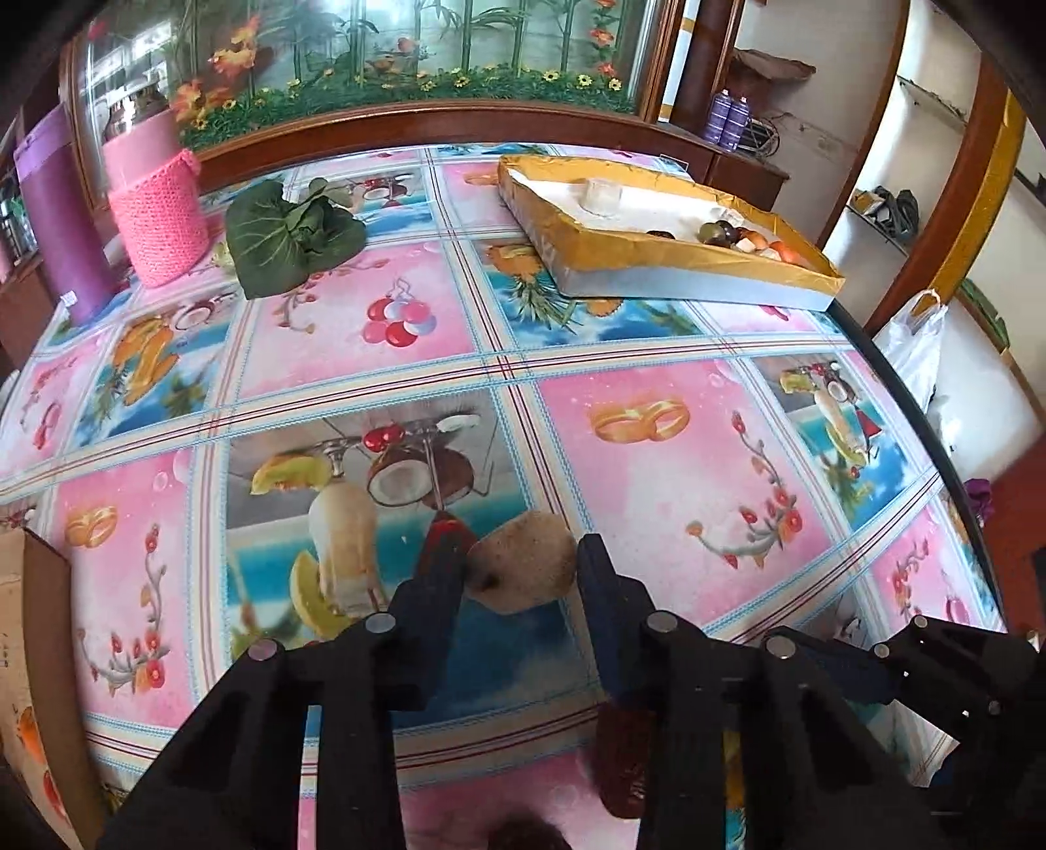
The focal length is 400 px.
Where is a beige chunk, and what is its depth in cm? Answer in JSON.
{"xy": [522, 571], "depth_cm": 11.5}
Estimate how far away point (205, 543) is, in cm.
12.2
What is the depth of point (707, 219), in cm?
35.6
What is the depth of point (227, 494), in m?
0.135
